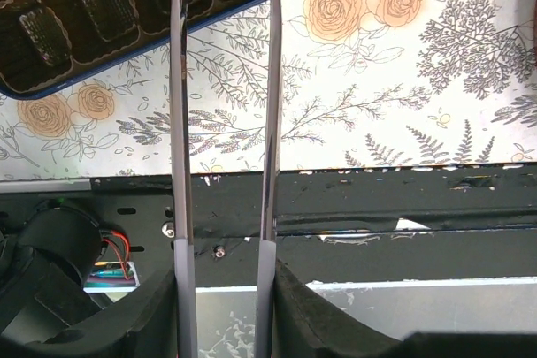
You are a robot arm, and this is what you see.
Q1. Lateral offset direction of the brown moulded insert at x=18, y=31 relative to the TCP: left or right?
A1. Left

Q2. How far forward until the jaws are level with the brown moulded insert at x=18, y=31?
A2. 154 mm

